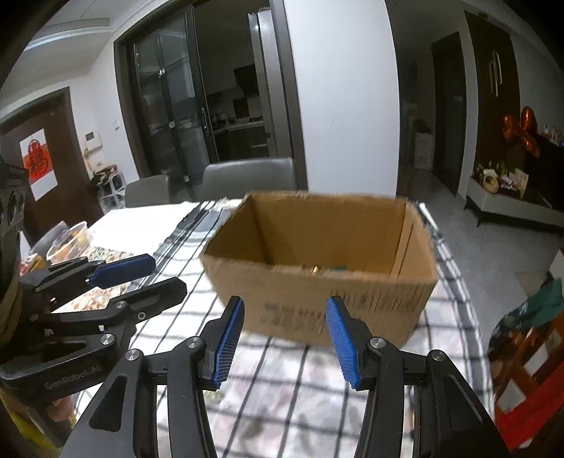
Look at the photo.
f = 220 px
the point at <391, 221> distance to camera = 27.6 cm
the point at <335, 380> observed depth = 22.6 cm
farther from lens, the point at <406, 334> or the point at <108, 318> = The point at <406, 334>
the point at <351, 83> compared to the point at <323, 156>, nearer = The point at <351, 83>
the point at <356, 81> camera distance = 92.2 cm
3D dist the point at <406, 334> to the point at <351, 83> = 126.4 cm
